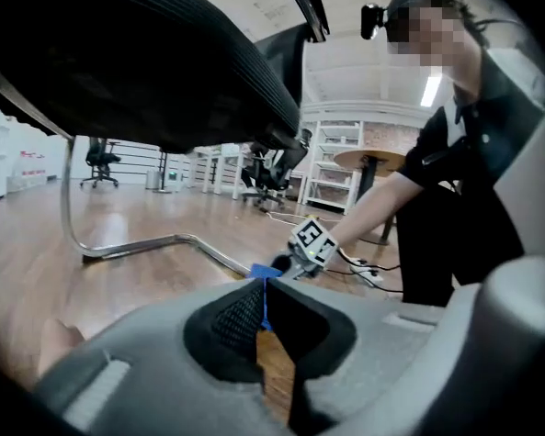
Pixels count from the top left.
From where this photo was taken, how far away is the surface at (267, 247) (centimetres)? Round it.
70 centimetres
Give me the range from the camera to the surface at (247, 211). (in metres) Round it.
1.42 metres
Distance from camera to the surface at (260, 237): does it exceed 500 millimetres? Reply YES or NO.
YES
